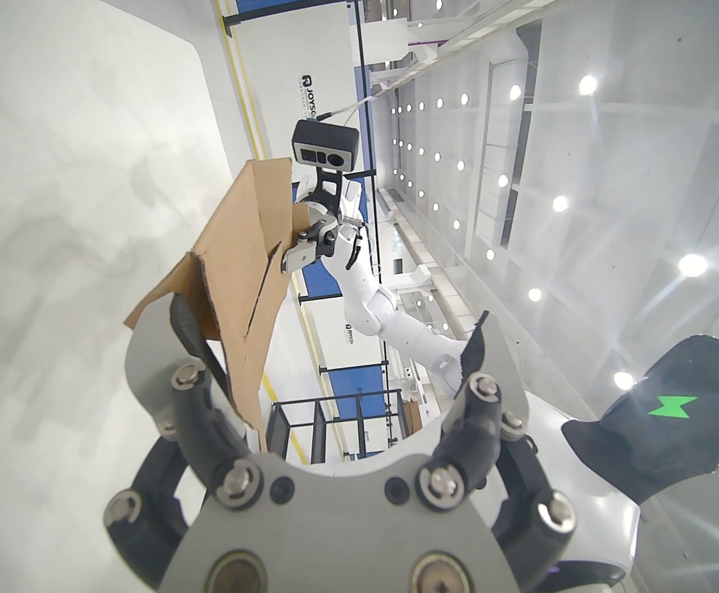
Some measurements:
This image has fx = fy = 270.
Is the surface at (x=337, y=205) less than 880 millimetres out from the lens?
Yes.

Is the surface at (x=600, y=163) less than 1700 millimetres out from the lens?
No.

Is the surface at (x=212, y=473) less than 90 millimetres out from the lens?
Yes.

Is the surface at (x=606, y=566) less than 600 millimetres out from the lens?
Yes.

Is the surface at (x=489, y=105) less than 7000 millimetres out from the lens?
Yes.

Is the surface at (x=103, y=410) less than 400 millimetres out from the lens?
Yes.

